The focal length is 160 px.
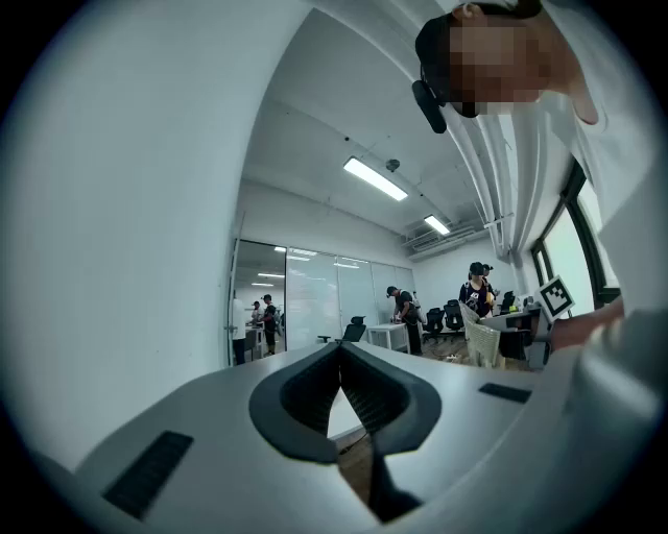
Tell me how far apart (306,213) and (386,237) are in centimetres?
276.1

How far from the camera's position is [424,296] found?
489.2 cm

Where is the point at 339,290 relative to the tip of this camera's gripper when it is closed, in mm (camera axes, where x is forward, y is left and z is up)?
(3183, -77, -483)

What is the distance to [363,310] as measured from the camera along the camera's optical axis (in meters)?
3.525

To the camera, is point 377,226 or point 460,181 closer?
point 460,181

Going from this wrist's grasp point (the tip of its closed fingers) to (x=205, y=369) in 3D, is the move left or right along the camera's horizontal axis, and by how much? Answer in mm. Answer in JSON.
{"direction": "left", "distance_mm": 686}

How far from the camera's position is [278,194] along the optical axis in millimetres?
2973

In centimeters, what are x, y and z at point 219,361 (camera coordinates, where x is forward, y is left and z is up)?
(121.8, 115.8, -96.4)

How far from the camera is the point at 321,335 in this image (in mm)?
2787

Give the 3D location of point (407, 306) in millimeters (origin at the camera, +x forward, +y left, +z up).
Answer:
(3200, -1565, -895)

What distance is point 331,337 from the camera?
2.880 metres

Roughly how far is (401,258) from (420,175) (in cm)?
304.7

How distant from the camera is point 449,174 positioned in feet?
7.738

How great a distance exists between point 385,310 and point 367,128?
3.878 m

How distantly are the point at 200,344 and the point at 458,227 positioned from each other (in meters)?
5.536

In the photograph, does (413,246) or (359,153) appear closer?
(359,153)

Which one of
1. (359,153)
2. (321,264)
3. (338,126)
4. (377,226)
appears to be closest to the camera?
(338,126)

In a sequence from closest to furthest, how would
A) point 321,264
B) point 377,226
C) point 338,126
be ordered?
point 338,126 → point 321,264 → point 377,226

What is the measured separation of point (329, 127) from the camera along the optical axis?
68.56 inches

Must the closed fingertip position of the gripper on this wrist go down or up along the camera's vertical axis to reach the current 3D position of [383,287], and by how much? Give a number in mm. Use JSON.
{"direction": "down", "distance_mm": 548}

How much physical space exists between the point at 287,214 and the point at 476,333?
3.251m

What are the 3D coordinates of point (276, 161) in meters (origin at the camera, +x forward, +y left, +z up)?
(2.221, 0.979, 1.715)

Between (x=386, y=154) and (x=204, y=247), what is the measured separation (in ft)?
8.540

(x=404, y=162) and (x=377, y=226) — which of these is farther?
(x=377, y=226)

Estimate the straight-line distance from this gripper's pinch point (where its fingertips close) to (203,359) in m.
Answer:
0.915

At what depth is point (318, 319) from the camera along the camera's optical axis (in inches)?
111.76

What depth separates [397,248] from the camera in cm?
505.4
